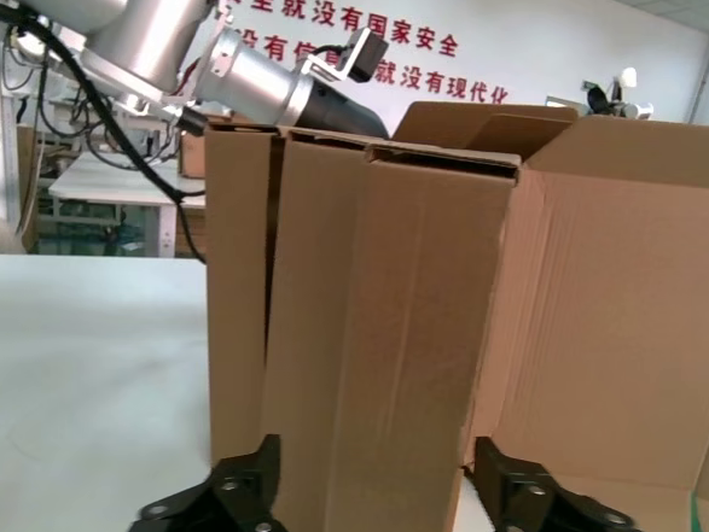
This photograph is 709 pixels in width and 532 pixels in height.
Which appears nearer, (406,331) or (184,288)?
(406,331)

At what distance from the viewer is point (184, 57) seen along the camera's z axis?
15.93 inches

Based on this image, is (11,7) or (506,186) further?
(11,7)

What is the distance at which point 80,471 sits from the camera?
1.019ft

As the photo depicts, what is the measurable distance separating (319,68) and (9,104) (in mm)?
1488

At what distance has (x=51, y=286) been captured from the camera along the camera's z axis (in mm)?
587

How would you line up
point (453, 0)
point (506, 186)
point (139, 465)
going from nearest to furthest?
1. point (506, 186)
2. point (139, 465)
3. point (453, 0)

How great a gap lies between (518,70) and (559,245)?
7715 mm

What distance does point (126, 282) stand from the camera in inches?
25.17

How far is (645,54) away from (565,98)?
5.091ft

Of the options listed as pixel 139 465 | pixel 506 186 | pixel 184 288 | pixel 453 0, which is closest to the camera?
pixel 506 186

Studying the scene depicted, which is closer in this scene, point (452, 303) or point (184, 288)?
point (452, 303)

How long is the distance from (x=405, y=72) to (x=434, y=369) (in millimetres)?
7102

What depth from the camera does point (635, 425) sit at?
0.35 meters

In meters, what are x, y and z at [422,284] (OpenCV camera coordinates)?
(0.023, 0.006, 0.164)

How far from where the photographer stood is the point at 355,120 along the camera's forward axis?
1.509 feet

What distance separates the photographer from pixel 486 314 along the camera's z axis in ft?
0.52

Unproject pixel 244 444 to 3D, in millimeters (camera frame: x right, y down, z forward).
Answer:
(-74, 121, 317)

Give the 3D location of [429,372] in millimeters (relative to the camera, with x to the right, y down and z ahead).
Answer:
(27, 38, 170)

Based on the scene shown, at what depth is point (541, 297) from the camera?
0.34m

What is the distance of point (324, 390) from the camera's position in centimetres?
22.7

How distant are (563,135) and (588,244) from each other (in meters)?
0.08

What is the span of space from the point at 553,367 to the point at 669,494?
13.9cm
